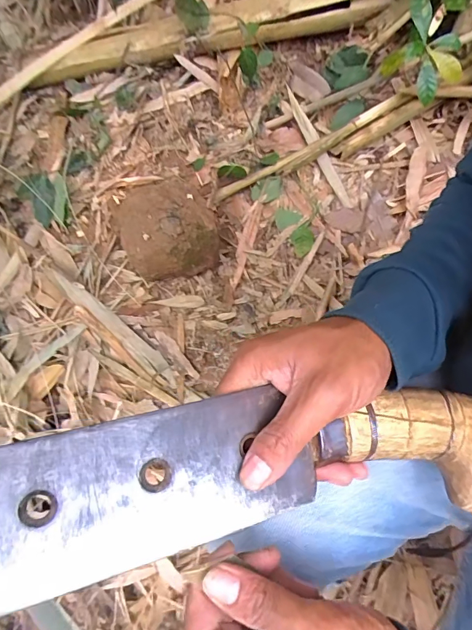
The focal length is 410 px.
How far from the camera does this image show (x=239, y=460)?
22.2 cm

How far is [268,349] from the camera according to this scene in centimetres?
23.0

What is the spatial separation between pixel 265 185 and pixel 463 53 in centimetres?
36.5

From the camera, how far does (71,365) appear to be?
0.719 metres

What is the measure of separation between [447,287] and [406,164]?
51.7 cm

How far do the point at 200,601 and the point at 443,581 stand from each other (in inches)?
21.76

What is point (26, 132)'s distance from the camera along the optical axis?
93.5 cm

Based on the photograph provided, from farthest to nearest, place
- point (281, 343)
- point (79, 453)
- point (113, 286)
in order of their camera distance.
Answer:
1. point (113, 286)
2. point (281, 343)
3. point (79, 453)

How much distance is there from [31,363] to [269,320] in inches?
16.30

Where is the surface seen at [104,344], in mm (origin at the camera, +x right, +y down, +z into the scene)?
(-230, 52, 721)

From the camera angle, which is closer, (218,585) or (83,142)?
(218,585)

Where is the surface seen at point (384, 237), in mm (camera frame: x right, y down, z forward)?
(245, -128, 679)

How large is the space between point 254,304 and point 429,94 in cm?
41.9

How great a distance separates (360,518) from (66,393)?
584mm

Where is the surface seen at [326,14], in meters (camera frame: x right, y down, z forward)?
(0.166, -0.548, 0.752)

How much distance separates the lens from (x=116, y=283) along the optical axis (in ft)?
2.407

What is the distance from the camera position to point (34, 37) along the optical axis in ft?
3.525

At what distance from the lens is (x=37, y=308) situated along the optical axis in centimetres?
75.6

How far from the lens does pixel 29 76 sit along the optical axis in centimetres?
94.2

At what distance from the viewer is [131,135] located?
0.847 m

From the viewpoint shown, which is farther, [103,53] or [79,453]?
[103,53]

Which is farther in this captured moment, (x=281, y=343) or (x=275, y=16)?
(x=275, y=16)

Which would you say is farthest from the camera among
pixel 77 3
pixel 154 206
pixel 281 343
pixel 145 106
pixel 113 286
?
pixel 77 3
